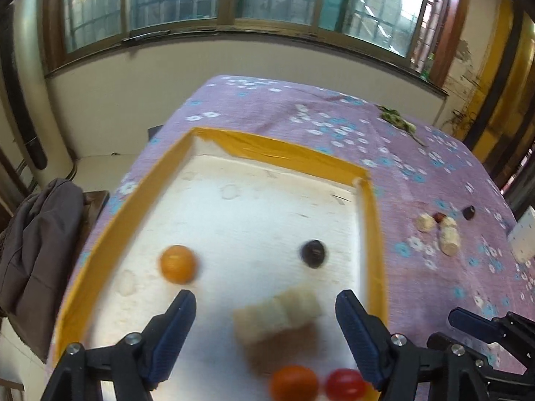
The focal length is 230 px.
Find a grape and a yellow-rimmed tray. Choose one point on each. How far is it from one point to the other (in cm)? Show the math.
Grape: pixel (313, 253), depth ~ 20.0 cm
Yellow-rimmed tray: pixel (374, 235), depth ~ 20.4 cm
Offset in the image plane ~ 6.5 cm
Depth offset = 20.4 - 20.0 = 0.4 cm
Straight-line distance = sqrt(offset in the image plane**2 + depth offset**2) = sqrt(6.5**2 + 0.4**2) = 6.5 cm
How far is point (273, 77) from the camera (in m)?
1.008
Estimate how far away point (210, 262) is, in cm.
19.7
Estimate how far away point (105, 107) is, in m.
1.065
